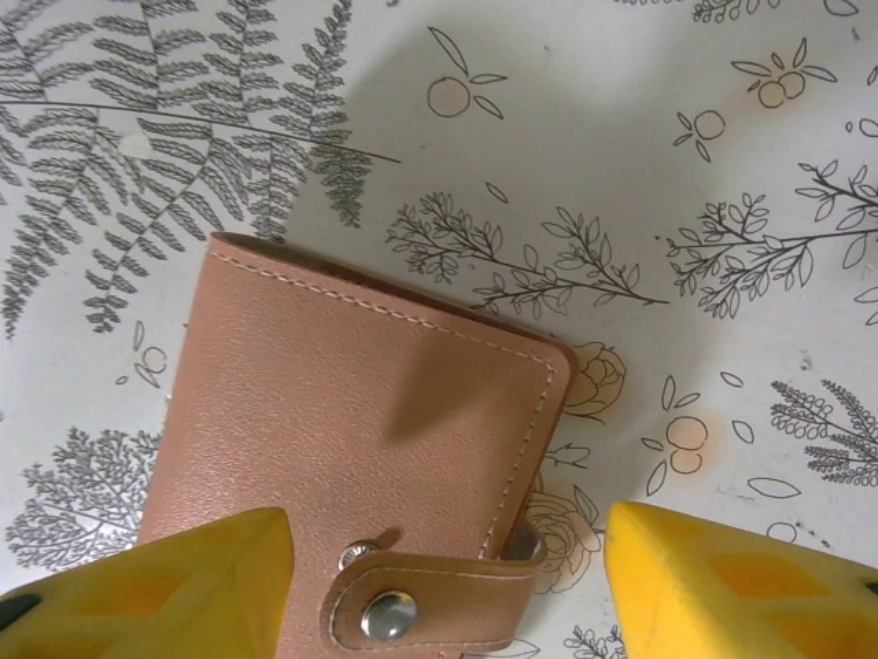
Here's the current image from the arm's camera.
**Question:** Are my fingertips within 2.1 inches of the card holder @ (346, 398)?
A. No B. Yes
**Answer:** B

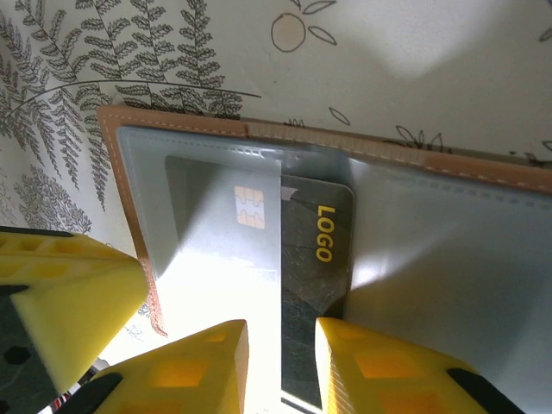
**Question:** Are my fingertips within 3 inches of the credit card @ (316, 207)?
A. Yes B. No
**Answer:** A

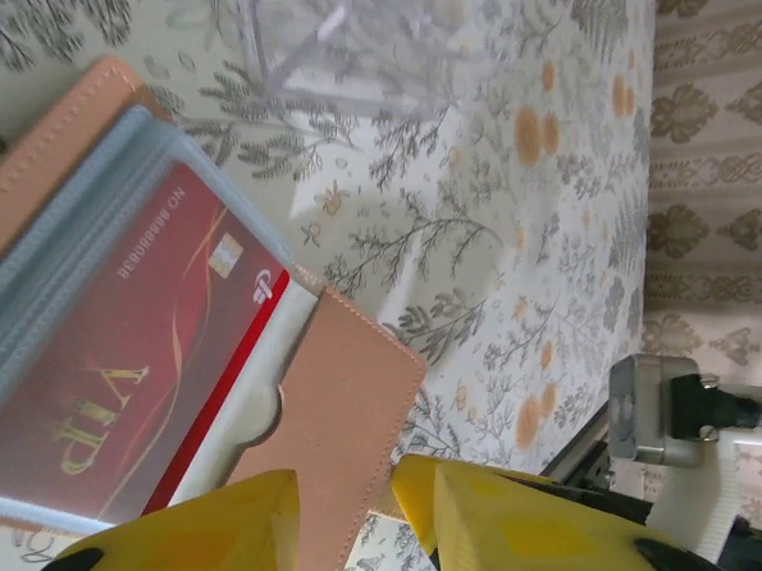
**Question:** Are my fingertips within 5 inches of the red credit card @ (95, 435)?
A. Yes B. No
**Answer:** A

